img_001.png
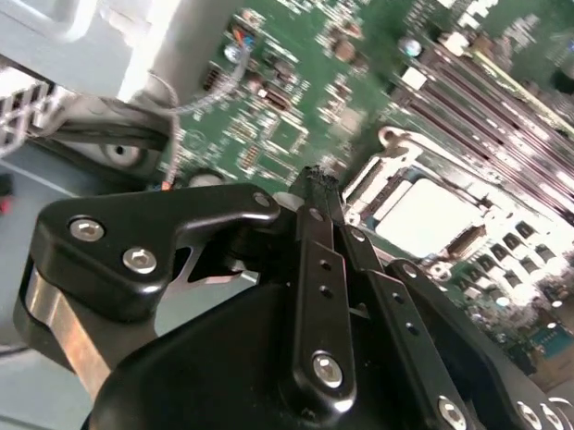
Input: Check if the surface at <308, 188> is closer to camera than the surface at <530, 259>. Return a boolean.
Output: True
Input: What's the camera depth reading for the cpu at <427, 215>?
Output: 8.3 inches
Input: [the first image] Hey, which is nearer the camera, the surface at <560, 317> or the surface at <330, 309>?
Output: The surface at <330, 309>
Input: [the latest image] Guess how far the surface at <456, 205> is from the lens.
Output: 8.1 inches
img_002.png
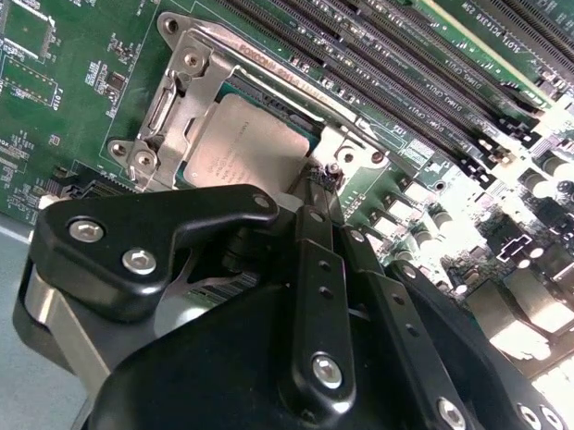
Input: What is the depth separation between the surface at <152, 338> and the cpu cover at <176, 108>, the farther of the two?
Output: 2.7 inches
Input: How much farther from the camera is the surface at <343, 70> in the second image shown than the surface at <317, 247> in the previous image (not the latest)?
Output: 1.4 inches
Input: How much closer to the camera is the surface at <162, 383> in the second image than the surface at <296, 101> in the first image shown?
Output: 5.1 inches
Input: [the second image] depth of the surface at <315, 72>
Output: 5.4 inches
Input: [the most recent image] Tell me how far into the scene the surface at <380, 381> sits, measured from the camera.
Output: 2.9 inches
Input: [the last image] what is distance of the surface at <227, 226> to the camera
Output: 4.0 inches
